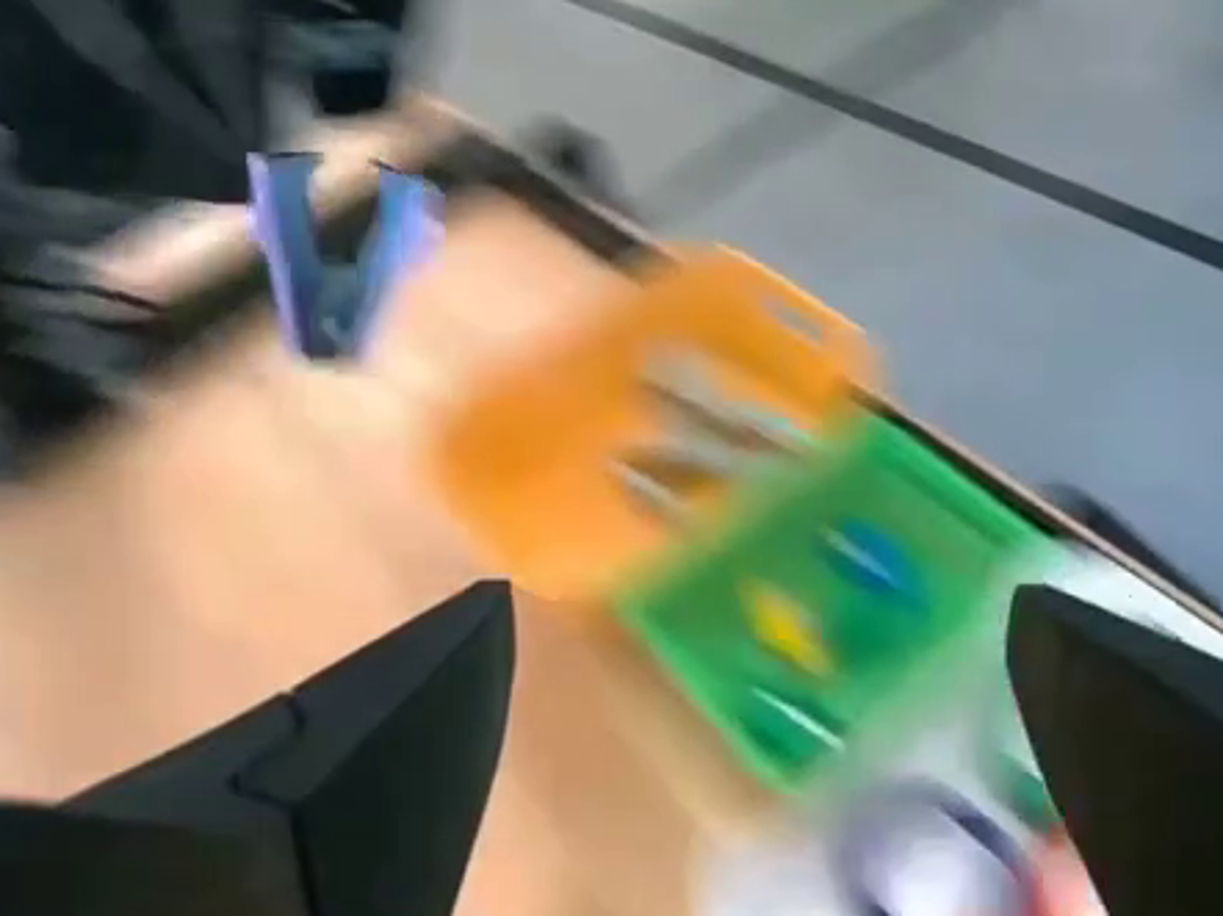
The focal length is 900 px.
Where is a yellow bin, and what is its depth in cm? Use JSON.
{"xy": [563, 413], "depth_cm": 49.9}
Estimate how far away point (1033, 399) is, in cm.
155.1
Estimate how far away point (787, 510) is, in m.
0.433
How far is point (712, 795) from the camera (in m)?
0.386
